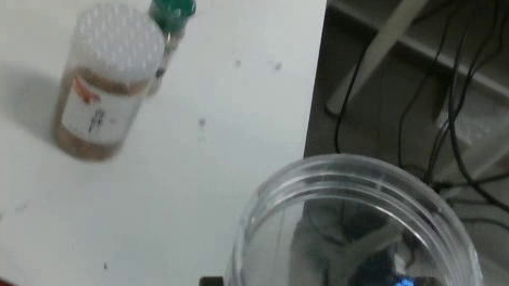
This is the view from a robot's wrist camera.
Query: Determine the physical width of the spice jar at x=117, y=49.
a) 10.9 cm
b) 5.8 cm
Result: b) 5.8 cm
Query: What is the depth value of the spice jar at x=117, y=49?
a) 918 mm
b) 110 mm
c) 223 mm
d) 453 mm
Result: d) 453 mm
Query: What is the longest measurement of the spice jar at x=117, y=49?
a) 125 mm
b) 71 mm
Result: a) 125 mm
